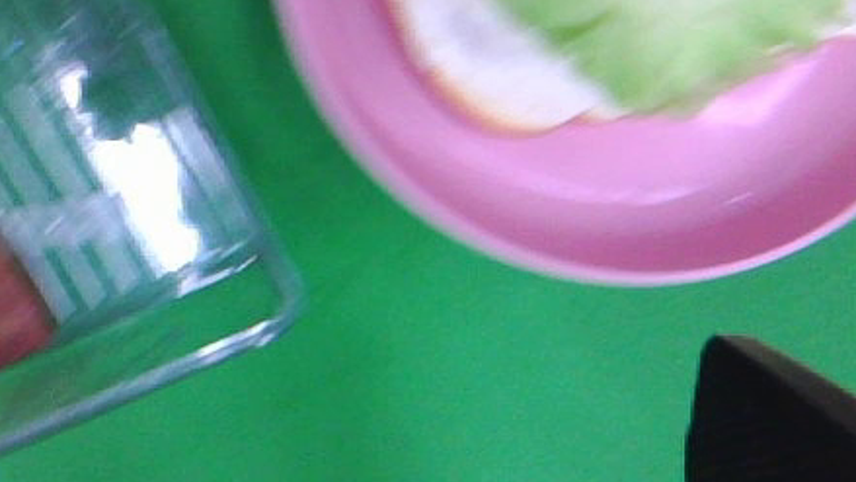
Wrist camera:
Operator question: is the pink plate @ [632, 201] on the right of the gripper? Yes
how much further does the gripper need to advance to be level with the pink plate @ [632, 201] 0.175 m
